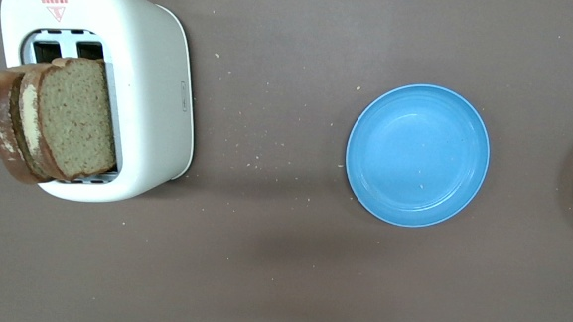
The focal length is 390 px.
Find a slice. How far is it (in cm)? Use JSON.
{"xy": [65, 106], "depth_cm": 33.6}
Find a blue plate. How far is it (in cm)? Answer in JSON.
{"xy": [418, 150], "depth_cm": 54.6}
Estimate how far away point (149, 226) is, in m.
0.583
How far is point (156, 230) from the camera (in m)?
0.585
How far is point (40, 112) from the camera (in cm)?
31.2
